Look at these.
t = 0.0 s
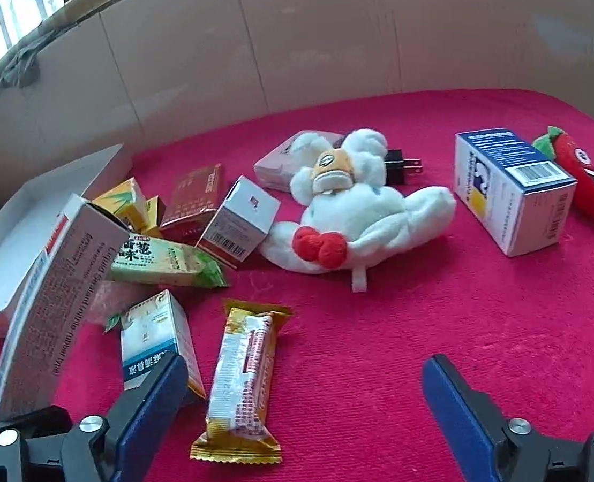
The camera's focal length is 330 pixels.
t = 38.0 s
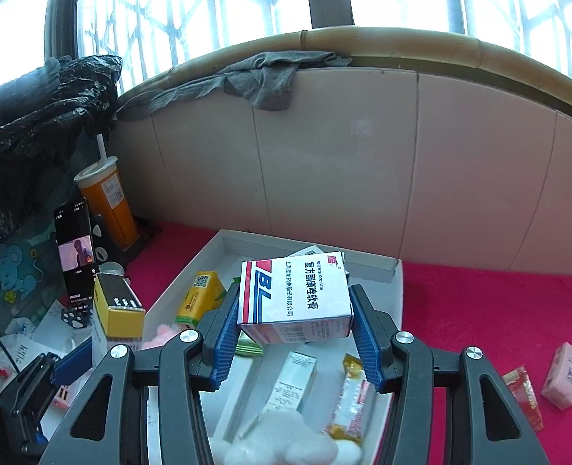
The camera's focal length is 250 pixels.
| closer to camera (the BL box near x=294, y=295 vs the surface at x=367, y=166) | the BL box near x=294, y=295 |
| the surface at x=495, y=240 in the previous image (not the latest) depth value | 19.3 cm |
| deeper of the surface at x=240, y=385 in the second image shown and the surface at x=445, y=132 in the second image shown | the surface at x=445, y=132 in the second image shown |
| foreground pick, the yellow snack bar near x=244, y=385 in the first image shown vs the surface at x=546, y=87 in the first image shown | the yellow snack bar near x=244, y=385 in the first image shown |
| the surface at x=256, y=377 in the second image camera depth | 20.9 cm |
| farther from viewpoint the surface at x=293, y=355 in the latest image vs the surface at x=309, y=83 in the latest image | the surface at x=309, y=83 in the latest image |
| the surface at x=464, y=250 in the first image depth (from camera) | 19.3 cm |
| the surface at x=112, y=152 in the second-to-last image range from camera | 42.4 cm |
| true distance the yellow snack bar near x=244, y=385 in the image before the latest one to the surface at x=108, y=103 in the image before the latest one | 48.7 cm |
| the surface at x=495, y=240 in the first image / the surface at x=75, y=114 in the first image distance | 58.4 cm |
